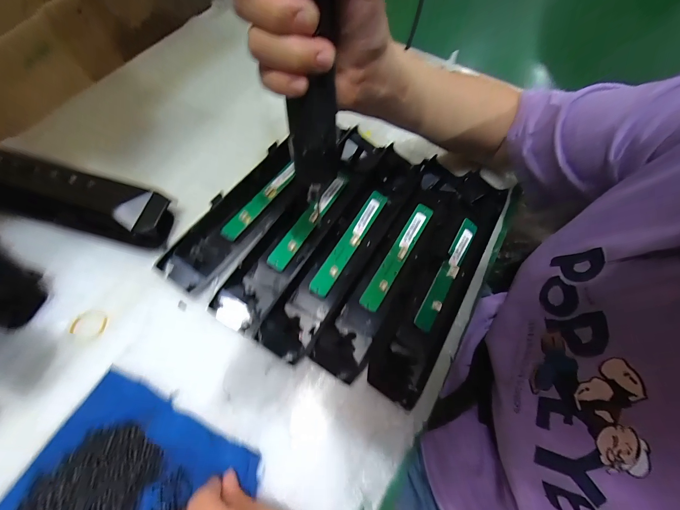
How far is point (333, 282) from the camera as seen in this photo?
307 millimetres

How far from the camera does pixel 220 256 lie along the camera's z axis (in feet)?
1.03

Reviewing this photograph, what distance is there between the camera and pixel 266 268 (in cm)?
31.7

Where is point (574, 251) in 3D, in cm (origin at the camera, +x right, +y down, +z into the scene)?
(19.1, -0.3, 24.7)

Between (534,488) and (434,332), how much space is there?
0.416ft

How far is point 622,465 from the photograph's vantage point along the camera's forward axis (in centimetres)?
17.2

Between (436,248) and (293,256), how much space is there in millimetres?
154

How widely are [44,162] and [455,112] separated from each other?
418 millimetres

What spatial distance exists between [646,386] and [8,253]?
0.52 meters

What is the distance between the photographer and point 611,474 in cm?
17.5

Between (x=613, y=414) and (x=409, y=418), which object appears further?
(x=409, y=418)

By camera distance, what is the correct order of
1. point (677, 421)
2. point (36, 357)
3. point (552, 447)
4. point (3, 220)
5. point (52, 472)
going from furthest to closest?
point (3, 220) > point (36, 357) > point (52, 472) > point (552, 447) > point (677, 421)

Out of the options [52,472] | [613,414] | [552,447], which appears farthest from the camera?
[52,472]

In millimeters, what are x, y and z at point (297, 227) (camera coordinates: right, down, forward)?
(-45, -29, 325)

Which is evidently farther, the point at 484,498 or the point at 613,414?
the point at 484,498

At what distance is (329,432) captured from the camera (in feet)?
0.83

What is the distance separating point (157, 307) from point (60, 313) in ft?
0.29

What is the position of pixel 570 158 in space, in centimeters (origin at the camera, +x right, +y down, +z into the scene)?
(20.4, -8.5, 26.9)

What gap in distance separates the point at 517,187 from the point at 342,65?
0.965ft

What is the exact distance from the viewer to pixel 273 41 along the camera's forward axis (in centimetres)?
16.3

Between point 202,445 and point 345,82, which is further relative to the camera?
point 202,445

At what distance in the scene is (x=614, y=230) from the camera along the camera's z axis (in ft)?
0.72

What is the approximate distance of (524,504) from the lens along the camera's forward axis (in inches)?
8.92
